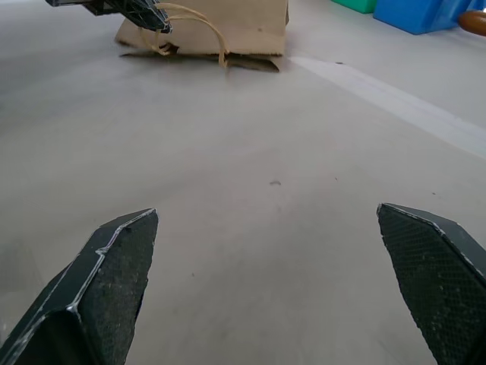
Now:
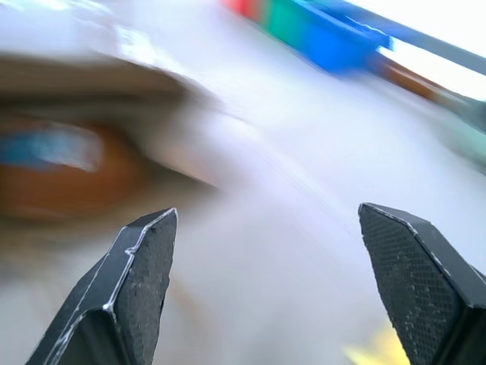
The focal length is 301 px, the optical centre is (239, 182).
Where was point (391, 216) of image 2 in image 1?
on the gripper
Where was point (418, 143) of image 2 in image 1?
out of view
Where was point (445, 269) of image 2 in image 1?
on the gripper
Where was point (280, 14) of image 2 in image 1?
out of view
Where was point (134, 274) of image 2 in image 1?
on the gripper
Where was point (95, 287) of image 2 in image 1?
on the gripper
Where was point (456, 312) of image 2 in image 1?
on the gripper
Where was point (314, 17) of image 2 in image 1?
out of view
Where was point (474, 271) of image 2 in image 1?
on the gripper
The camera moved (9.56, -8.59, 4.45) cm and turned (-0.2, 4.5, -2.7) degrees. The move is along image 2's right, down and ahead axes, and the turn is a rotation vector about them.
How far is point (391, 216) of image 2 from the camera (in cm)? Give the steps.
Match in image 1: it moves with the camera, so can't triangulate
Depth ≈ 8.3 cm
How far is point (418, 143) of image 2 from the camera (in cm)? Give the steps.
Match in image 1: out of view, so can't triangulate
Depth ≈ 37.5 cm
